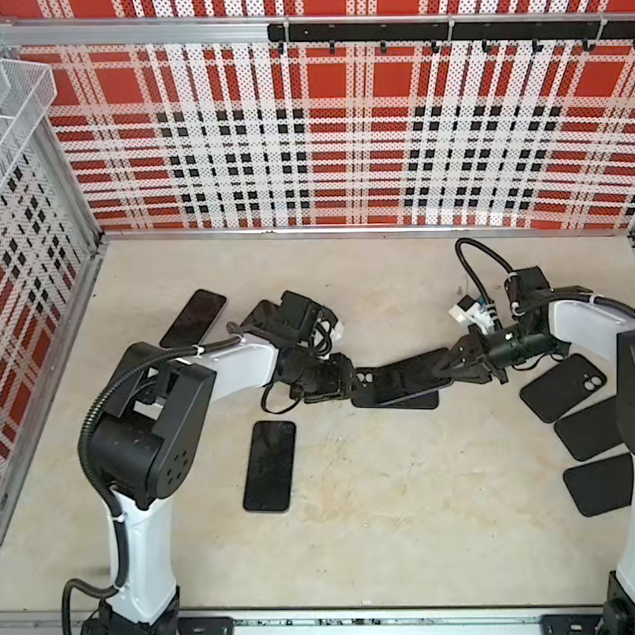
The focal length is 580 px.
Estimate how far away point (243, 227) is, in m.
1.289
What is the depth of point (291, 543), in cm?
83.7
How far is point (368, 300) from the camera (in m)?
1.114
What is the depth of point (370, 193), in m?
1.241
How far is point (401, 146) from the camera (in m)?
1.131
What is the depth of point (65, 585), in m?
0.717
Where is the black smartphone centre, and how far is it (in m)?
(268, 488), 0.883 m
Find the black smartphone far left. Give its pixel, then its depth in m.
(203, 308), 1.117 m
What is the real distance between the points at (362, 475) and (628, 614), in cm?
38.8
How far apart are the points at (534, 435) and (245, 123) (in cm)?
74.9
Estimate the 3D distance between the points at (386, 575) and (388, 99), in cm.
78.3
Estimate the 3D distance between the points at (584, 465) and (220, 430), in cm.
58.4
